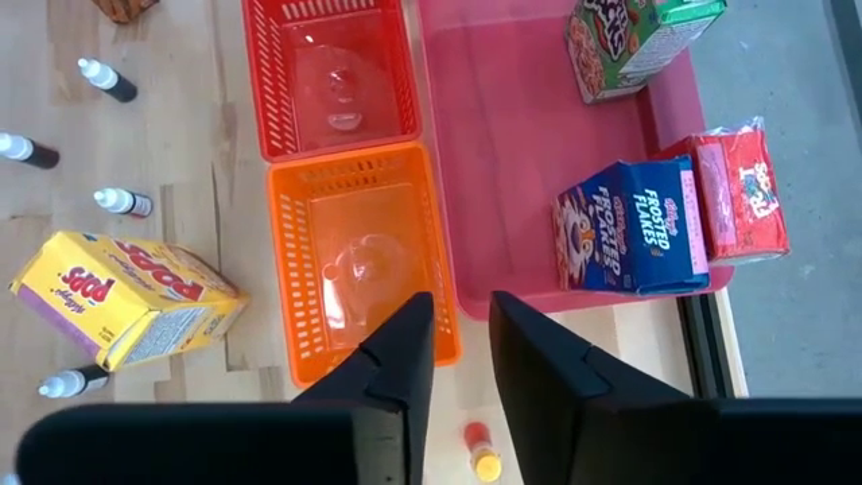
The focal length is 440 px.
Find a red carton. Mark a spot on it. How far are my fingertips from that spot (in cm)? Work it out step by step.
Where the fingertips would meet: at (472, 316), depth ≈ 10.9 cm
Red carton: at (740, 189), depth ≈ 22.7 cm
Forward = object depth - fingertip depth = 22.7 - 10.9 = 11.8 cm
Right of the fingertips ≈ 15.1 cm
Down from the fingertips ≈ -4.6 cm
Distance = sqrt(forward^2 + right^2 + down^2) = sqrt(11.8^2 + 15.1^2 + (-4.6)^2) = 19.7 cm
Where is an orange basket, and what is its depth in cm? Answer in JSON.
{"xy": [353, 256], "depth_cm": 34.9}
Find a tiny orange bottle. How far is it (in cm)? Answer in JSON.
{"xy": [481, 453], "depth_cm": 28.1}
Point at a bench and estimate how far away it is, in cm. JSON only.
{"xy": [160, 148], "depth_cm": 36.0}
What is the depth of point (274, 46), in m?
0.346
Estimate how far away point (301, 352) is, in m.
0.298
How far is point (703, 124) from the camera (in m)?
0.307
